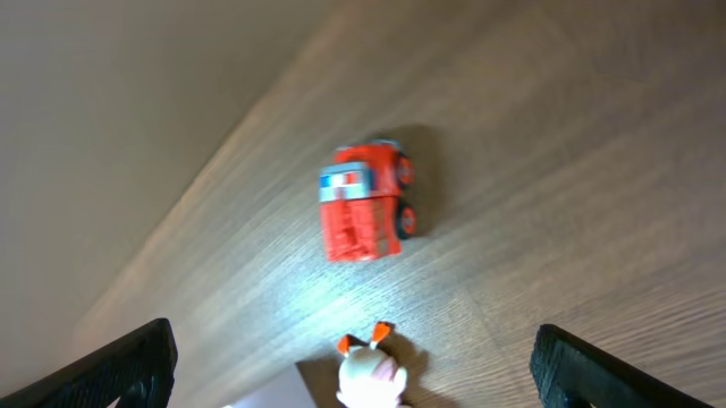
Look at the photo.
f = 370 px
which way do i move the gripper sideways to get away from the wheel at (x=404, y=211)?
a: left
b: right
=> a
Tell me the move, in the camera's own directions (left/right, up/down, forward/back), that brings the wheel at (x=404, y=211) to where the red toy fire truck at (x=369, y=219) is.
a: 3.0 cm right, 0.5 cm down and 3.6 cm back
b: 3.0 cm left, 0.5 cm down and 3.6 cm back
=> b
